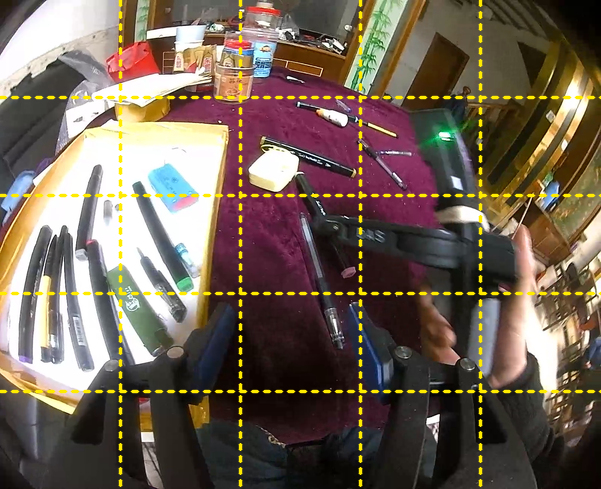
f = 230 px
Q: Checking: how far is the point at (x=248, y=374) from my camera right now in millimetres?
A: 150
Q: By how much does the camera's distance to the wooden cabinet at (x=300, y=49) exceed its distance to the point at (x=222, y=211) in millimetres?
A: 674
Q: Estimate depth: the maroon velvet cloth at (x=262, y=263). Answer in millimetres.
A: 208
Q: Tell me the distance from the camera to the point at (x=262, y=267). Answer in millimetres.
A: 205
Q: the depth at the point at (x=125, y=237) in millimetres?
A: 175
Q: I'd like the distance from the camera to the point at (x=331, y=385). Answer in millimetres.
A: 157
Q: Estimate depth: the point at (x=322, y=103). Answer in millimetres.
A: 510
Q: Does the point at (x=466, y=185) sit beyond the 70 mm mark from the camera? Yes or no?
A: yes
